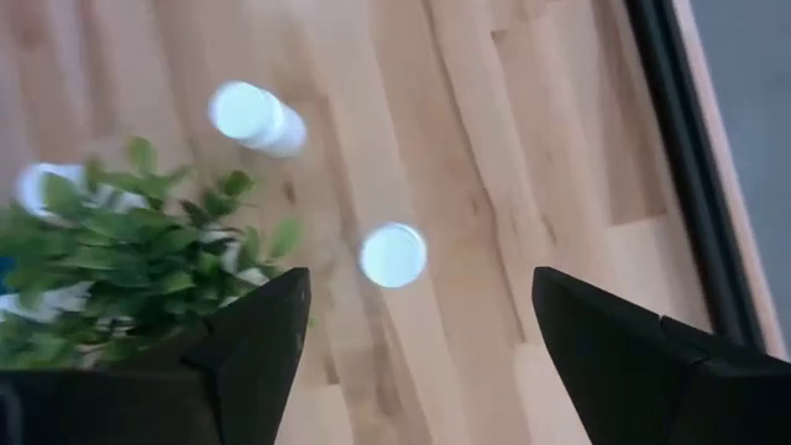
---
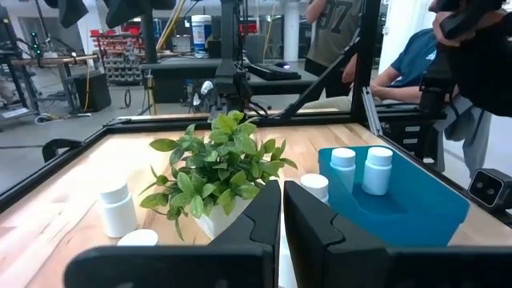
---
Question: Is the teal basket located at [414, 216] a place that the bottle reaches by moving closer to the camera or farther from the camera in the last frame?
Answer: Closer

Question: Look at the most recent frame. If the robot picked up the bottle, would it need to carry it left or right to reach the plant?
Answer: Left

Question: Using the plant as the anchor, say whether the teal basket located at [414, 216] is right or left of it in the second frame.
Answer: Right

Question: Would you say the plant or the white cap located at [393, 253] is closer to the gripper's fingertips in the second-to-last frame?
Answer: The white cap

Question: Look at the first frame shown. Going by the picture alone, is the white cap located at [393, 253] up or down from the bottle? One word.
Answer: Down

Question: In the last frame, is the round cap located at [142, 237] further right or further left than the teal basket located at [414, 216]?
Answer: Left

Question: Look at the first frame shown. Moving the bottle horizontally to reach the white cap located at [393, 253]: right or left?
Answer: Right

